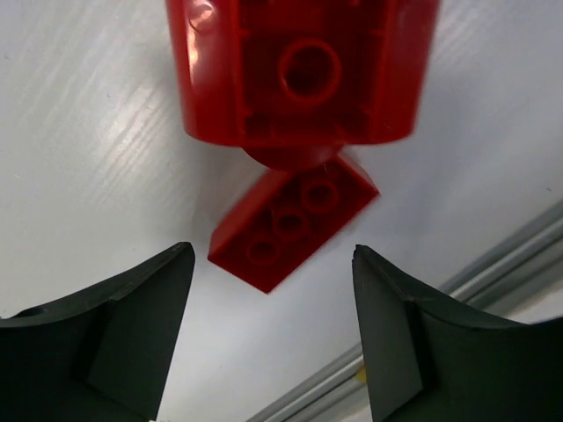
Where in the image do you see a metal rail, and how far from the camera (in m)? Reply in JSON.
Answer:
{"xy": [329, 386], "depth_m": 0.224}

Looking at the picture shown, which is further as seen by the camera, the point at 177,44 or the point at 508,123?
the point at 508,123

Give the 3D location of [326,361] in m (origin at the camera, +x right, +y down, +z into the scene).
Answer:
(0.027, 0.089, 0.208)

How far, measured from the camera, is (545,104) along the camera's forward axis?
13.2 cm

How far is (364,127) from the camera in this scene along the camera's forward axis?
7.9 centimetres

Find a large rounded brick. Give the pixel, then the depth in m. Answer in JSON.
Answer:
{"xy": [299, 70], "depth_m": 0.075}

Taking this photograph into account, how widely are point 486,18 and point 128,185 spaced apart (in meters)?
0.144

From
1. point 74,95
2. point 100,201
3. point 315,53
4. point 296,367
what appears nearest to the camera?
point 315,53

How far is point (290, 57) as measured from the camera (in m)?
0.072

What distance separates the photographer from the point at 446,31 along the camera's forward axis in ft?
0.383

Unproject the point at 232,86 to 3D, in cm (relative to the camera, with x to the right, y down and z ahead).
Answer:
(-1.0, -2.7, 7.4)

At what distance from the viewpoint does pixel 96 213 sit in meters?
0.146

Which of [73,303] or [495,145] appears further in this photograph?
[495,145]

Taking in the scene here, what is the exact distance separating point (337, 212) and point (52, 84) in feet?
0.365

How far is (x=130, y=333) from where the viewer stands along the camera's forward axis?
95mm

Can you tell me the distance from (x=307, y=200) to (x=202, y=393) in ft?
0.536

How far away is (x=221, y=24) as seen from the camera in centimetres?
6.8

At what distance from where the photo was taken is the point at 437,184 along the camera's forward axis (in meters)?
0.148

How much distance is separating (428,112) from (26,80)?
14.5cm

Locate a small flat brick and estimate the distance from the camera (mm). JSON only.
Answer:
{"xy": [295, 220], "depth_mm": 131}
